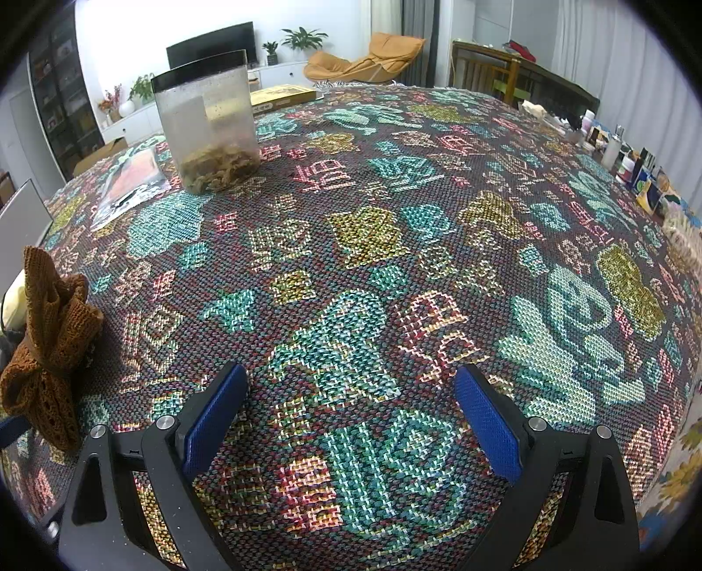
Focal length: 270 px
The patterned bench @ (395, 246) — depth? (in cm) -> 15.7 cm or so.
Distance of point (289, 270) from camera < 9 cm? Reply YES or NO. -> NO.
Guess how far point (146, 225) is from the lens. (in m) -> Around 0.184 m.
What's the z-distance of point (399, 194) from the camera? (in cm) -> 19.1 cm, roughly.
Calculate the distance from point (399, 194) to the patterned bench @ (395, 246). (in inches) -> That's roughly 2.3 in.
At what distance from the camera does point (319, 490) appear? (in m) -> About 0.083 m.
